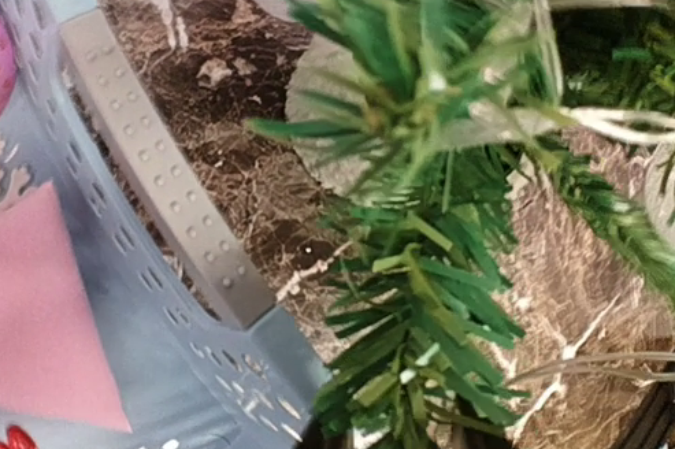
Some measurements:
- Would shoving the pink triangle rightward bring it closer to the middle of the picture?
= yes
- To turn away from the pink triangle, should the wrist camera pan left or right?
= right
